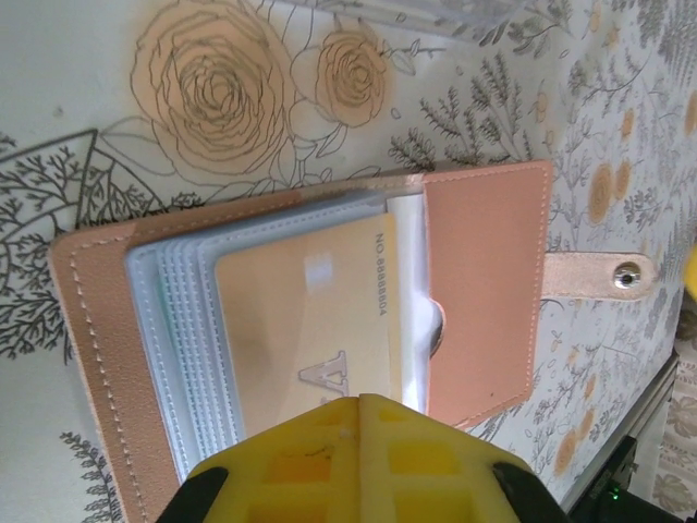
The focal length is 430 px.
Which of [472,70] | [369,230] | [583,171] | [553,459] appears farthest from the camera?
[553,459]

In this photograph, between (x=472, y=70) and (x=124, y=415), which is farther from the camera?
(x=472, y=70)

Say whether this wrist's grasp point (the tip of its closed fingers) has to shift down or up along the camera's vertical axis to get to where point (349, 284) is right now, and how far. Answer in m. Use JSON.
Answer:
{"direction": "up", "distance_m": 0.028}

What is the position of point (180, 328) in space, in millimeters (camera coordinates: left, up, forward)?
(38, -15, 93)

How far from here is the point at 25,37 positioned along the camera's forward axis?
0.074 meters

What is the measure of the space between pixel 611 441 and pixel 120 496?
0.487 meters

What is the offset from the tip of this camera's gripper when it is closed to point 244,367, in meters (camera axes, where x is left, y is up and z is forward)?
(0.027, 0.009, 0.007)

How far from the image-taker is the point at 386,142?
0.449 feet

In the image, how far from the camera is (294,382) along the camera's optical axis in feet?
0.359

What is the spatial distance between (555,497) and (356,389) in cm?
31.4

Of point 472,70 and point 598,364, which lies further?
point 598,364

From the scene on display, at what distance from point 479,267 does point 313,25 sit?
9.8cm

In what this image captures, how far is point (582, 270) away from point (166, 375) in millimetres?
172

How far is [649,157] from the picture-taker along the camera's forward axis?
1.092 feet

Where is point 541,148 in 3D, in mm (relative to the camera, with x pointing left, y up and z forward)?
(-94, 56, 209)

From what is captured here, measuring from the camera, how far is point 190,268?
9.0 centimetres

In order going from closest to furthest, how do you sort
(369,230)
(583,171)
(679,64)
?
(369,230), (583,171), (679,64)

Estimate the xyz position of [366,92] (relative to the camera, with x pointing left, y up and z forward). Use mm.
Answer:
(-4, 51, 128)

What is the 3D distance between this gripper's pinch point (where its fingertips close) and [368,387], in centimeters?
3.4

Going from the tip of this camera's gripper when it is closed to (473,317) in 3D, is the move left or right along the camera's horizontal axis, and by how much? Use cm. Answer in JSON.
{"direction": "right", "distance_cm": 4.4}

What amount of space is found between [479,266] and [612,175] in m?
0.190

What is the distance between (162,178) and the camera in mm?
93

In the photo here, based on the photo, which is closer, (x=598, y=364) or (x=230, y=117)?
(x=230, y=117)

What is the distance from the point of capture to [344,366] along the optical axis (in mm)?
120

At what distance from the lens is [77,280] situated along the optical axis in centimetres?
8.5

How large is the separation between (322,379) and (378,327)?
0.074 ft

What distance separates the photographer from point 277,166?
112mm
